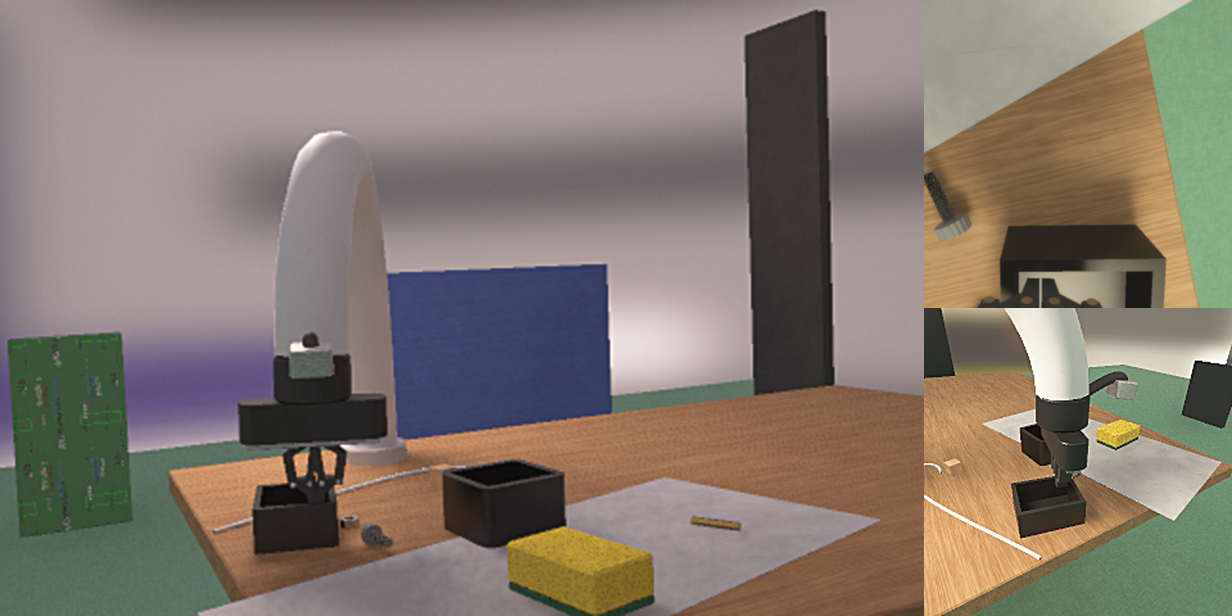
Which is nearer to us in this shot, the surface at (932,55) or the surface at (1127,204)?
The surface at (932,55).

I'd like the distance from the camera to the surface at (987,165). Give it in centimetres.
16.1 cm.

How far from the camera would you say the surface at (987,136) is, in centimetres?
15.8 cm.

